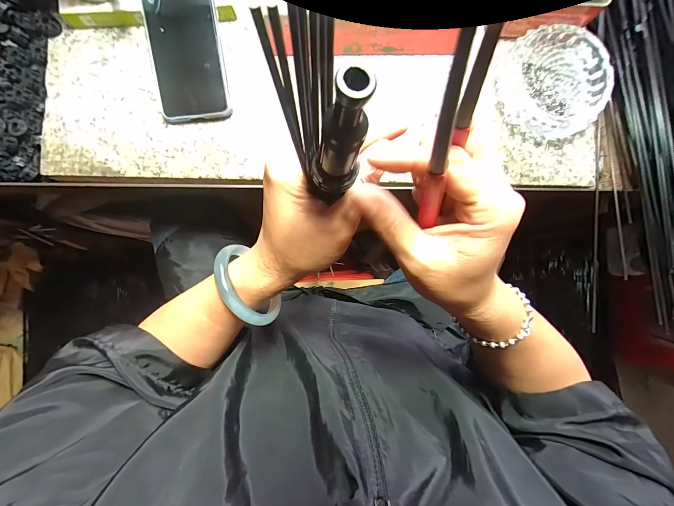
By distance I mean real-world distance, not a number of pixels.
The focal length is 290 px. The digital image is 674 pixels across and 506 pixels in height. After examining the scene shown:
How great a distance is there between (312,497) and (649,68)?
1.816 ft

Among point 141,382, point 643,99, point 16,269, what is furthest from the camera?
point 16,269

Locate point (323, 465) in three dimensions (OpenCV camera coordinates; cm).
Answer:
(-0.9, 13.9, 19.1)

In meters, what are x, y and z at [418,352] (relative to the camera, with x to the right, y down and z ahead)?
(0.088, 0.108, 0.316)

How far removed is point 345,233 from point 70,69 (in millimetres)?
384

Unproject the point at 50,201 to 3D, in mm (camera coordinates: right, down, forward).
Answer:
(-527, -95, 536)

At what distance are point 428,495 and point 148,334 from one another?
0.785 feet

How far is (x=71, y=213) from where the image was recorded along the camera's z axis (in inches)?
23.90

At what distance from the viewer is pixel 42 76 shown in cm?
32.1

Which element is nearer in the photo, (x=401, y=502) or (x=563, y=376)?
(x=401, y=502)

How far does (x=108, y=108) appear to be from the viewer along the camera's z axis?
1.052 feet

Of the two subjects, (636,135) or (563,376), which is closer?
(563,376)

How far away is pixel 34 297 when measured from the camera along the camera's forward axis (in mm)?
958

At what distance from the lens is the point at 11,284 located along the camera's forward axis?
3.027 ft

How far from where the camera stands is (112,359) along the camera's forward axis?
22.4 cm

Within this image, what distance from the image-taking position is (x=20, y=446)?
0.183m

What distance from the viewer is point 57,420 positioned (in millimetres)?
200

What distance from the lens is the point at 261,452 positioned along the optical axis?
192 millimetres

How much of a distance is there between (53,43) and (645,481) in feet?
2.178

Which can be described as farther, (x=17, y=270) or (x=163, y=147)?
(x=17, y=270)

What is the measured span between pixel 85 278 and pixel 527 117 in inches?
46.64

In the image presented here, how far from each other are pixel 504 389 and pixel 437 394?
0.066 meters

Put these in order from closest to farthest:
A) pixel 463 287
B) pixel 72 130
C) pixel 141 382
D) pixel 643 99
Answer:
1. pixel 463 287
2. pixel 141 382
3. pixel 72 130
4. pixel 643 99
